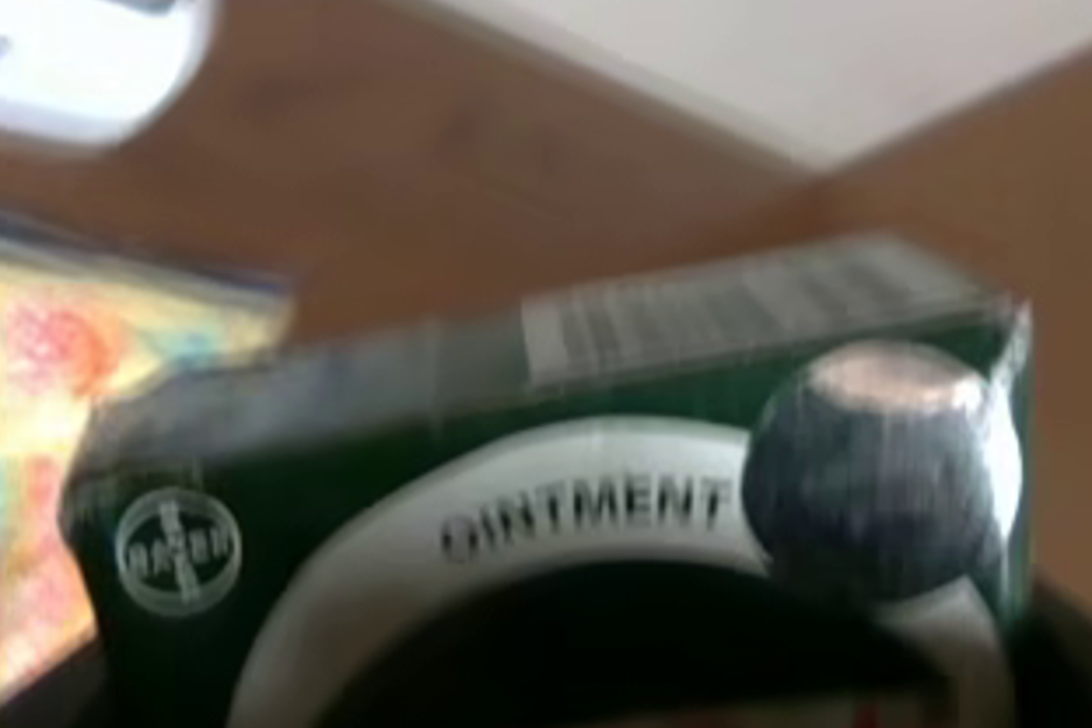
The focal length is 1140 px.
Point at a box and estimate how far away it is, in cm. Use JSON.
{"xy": [568, 558], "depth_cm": 6.7}
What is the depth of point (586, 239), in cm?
70.8
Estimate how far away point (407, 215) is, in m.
0.573
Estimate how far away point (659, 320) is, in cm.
7.6
